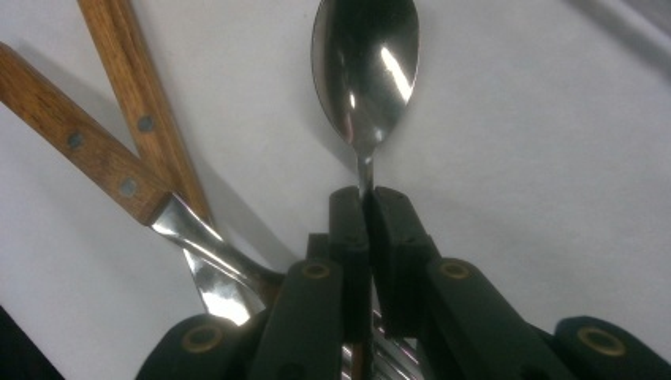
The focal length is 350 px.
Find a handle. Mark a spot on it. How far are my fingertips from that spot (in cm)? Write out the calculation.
Where the fingertips would meet: pixel (362, 210), depth ≈ 11.2 cm
Handle: pixel (30, 97), depth ≈ 11.7 cm
Forward = object depth − fingertip depth = 11.7 − 11.2 = 0.5 cm
Right of the fingertips ≈ -11.3 cm
Down from the fingertips ≈ -3.8 cm
Distance = √(forward² + right² + down²) = √(0.5² + (-11.3)² + (-3.8)²) = 11.9 cm
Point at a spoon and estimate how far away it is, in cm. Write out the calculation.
Pixel: (366, 29)
Edges: (320, 100), (407, 100)
Span in pixels = 407 − 320 = 87 px
Physical span ≈ 2.3 cm
Depth = focal length × physical span ÷ span in pixels = 350 × 2.3 ÷ 87 = 9.3 cm
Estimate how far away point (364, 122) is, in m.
0.093
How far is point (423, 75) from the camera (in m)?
0.121
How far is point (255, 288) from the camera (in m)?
0.092
